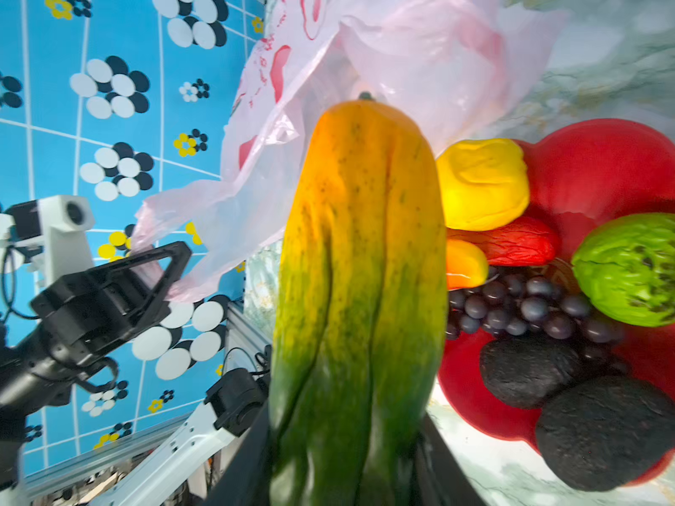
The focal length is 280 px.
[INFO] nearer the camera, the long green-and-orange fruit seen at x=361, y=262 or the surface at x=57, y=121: the long green-and-orange fruit seen at x=361, y=262
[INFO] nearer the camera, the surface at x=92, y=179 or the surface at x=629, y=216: the surface at x=629, y=216
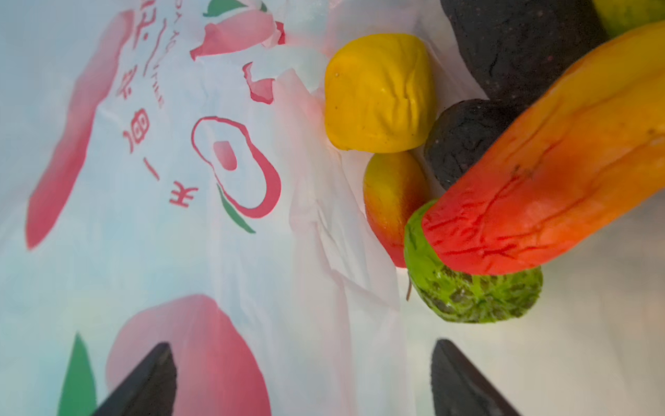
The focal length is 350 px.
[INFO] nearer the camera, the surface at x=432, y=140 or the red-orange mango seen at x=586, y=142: the red-orange mango seen at x=586, y=142
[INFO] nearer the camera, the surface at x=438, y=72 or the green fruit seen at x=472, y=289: the green fruit seen at x=472, y=289
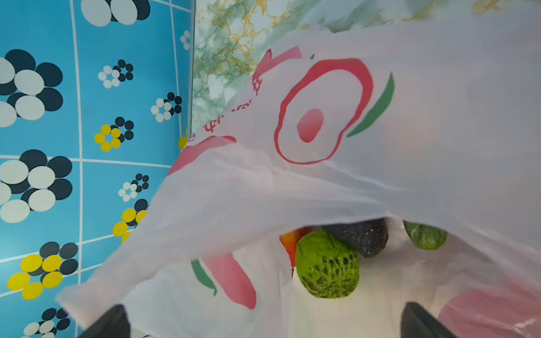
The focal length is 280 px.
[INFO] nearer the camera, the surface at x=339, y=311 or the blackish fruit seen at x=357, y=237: the blackish fruit seen at x=357, y=237
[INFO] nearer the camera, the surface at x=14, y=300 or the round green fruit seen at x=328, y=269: the round green fruit seen at x=328, y=269
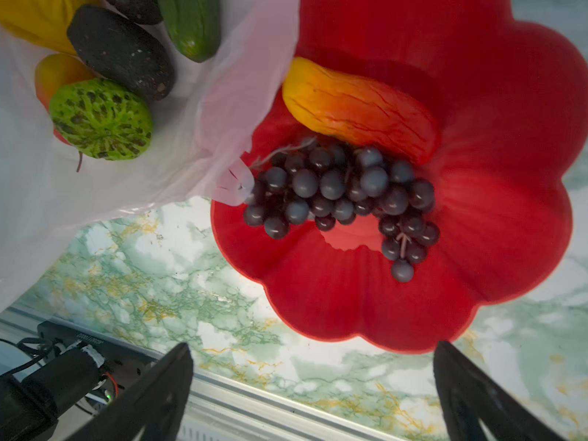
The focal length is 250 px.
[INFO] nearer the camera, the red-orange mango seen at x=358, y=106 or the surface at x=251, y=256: the red-orange mango seen at x=358, y=106
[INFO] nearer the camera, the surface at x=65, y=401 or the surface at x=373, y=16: the surface at x=373, y=16
